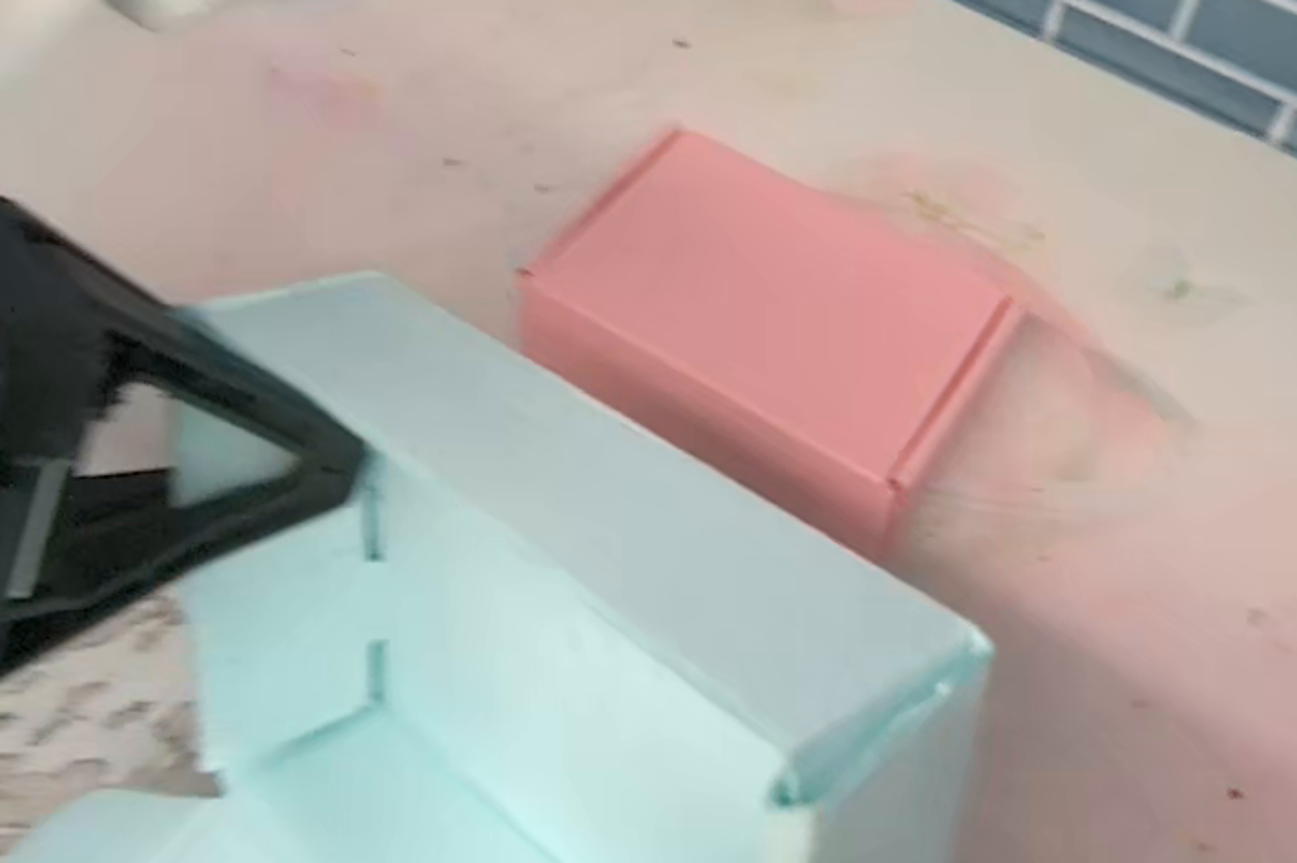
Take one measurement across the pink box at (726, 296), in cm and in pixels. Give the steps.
Actual size ≈ 15.1 cm
Edges: (583, 213), (952, 428)
Size in the image = sqrt((952 - 583)^2 + (428 - 213)^2) = 427 px
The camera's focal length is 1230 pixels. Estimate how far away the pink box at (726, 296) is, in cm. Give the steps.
Distance = focal length * actual size / size in the image = 1230 * 15.1 / 427 = 43.5 cm
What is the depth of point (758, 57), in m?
0.601
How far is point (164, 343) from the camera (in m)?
0.208
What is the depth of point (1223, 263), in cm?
52.8
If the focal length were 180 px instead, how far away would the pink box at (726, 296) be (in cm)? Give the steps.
Distance = focal length * actual size / size in the image = 180 * 15.1 / 427 = 6.4 cm
